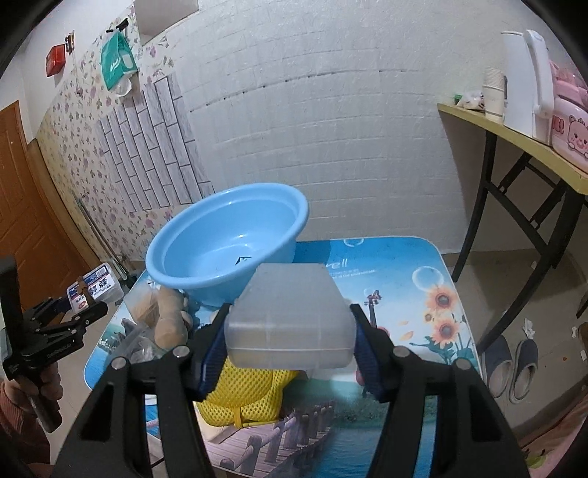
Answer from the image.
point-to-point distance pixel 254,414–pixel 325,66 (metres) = 0.806
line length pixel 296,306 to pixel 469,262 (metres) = 1.188
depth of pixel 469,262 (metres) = 0.883
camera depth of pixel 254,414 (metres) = 0.153
